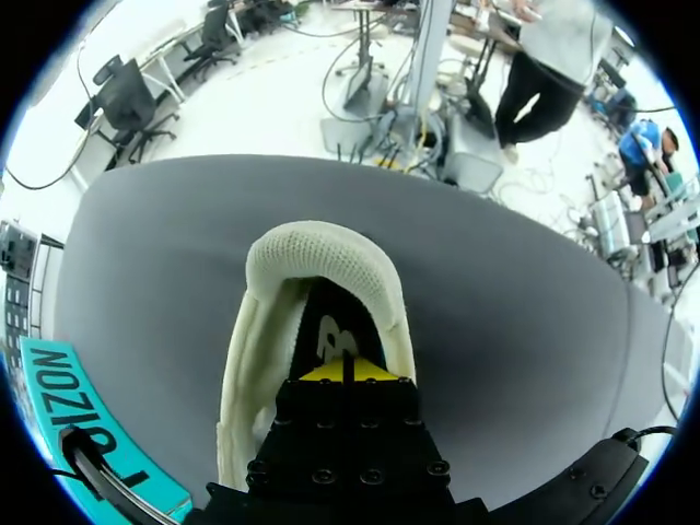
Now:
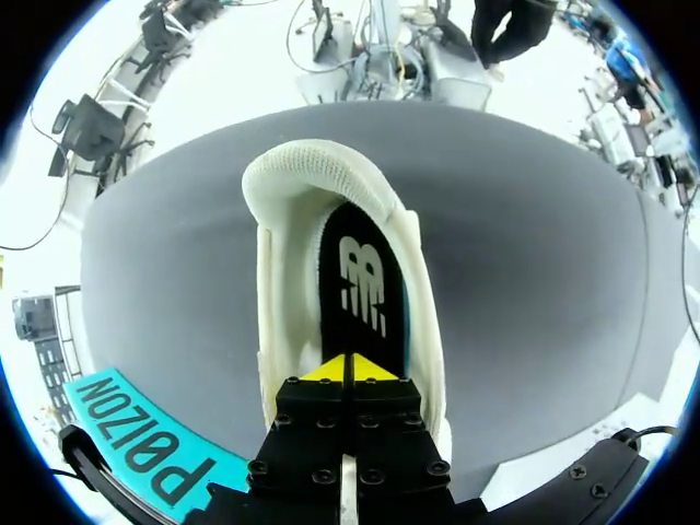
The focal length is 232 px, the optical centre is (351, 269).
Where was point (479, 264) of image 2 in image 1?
[454, 354]
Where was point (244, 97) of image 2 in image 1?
[269, 124]
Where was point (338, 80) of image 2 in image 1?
[360, 132]
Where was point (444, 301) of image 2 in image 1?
hidden
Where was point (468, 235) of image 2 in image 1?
[449, 325]
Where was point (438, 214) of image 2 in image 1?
[423, 301]
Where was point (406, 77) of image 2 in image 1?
[425, 144]
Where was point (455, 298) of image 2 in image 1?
[423, 382]
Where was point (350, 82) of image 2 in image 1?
[371, 137]
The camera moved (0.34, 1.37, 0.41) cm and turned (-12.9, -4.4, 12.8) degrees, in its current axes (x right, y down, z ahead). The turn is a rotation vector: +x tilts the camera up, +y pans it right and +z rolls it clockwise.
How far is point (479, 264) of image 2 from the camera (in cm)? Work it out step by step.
Same point in image 1: (454, 354)
Lens distortion: too large to triangulate
Estimated depth ≈ 16.0 cm
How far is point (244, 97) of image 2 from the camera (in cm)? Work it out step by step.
Same point in image 1: (269, 124)
Lens distortion: too large to triangulate
Estimated depth ≈ 103.1 cm
